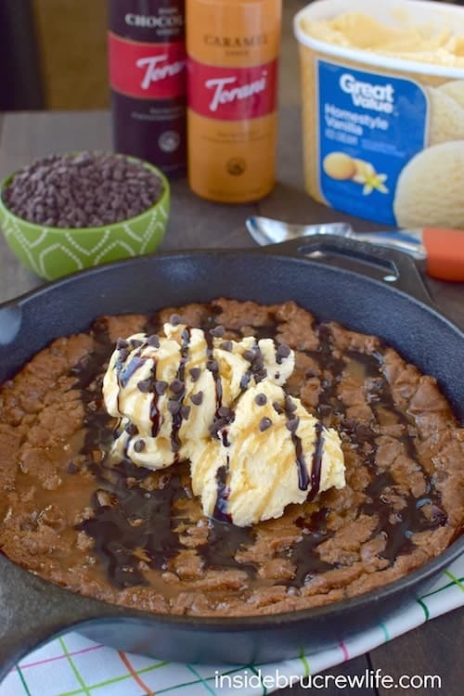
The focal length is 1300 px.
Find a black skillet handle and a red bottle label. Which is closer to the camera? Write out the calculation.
Black skillet handle: at (367, 257), depth ≈ 83.6 cm
Red bottle label: at (232, 90), depth ≈ 93.5 cm
Depths: 83.6 < 93.5
Answer: black skillet handle
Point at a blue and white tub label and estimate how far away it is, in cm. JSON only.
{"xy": [366, 138], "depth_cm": 92.4}
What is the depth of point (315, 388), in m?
0.787
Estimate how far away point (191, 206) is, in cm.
99.8
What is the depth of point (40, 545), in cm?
68.6
